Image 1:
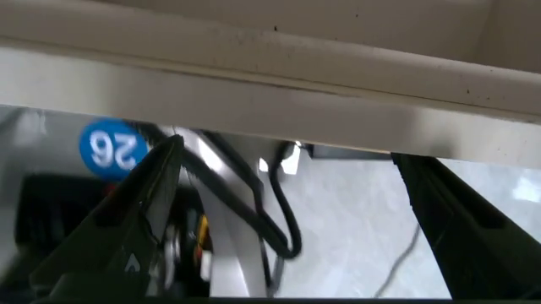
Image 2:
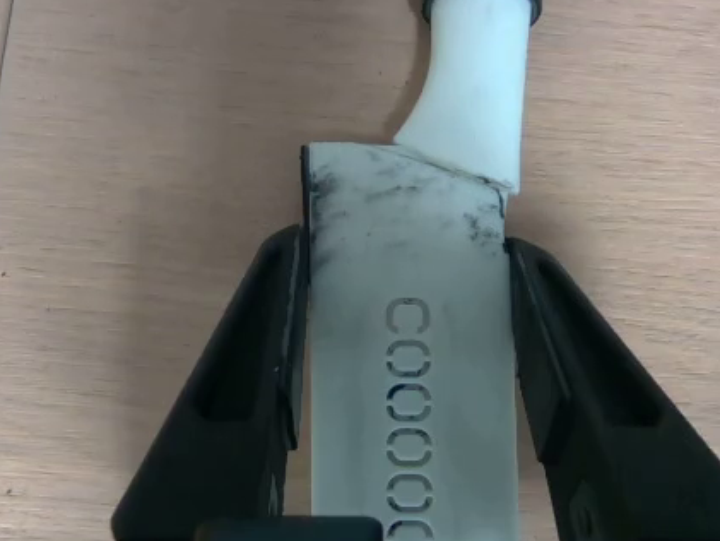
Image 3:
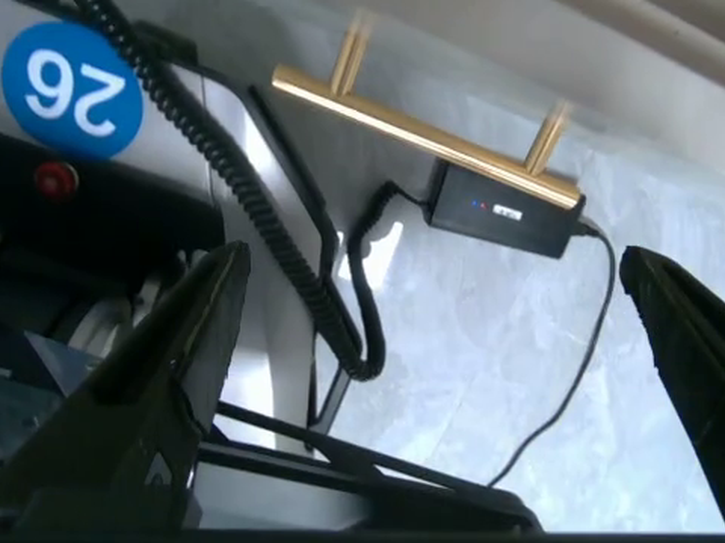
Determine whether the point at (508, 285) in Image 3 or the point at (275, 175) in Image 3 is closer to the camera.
The point at (275, 175) in Image 3.
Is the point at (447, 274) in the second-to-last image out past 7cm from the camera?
Yes.
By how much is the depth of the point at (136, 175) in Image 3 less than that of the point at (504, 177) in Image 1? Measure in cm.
33.0cm.
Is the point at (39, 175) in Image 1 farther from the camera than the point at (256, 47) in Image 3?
No.
